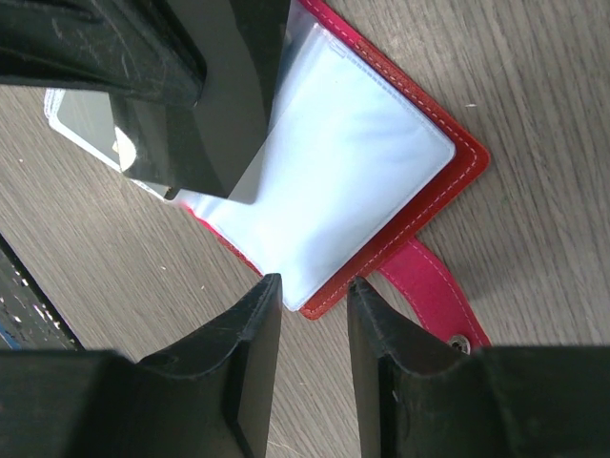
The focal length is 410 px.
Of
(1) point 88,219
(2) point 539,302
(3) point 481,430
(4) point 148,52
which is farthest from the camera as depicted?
(1) point 88,219

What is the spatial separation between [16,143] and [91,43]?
13.2cm

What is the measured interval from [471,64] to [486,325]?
9.8cm

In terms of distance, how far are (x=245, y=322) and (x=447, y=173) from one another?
0.275 feet

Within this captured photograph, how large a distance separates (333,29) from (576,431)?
0.130 metres

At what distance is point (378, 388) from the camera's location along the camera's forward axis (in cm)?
6.9

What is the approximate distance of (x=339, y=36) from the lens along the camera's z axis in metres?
0.132

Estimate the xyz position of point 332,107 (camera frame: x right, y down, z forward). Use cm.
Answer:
(0.9, -4.0, 13.6)

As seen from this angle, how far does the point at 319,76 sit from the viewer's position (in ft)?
0.440

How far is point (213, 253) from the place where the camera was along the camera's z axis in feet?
0.645

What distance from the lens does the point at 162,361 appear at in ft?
0.240

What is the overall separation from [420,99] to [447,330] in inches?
3.16

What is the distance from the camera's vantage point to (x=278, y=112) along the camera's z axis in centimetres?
14.4

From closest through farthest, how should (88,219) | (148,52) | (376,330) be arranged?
(376,330) < (148,52) < (88,219)

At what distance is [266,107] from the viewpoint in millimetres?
142

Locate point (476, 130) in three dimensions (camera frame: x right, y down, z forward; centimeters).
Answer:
(5.5, -3.2, 13.1)

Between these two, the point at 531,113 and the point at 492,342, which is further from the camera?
the point at 492,342

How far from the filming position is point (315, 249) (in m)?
0.161

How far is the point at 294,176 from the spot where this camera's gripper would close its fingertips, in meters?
0.039

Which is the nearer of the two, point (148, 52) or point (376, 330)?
point (376, 330)

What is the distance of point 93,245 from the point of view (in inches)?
8.91

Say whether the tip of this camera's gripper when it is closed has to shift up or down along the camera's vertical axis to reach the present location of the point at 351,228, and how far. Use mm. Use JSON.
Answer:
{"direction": "up", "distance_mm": 20}

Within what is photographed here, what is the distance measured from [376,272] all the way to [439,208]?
4.0cm

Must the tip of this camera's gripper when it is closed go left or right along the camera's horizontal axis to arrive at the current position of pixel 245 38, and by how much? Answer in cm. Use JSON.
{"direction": "left", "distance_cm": 2.1}

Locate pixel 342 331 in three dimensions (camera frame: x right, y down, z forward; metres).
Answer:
(0.017, 0.047, 0.188)

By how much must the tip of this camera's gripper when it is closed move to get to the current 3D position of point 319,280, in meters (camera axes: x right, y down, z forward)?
(0.004, 0.001, 0.019)

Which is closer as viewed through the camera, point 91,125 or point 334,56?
point 334,56
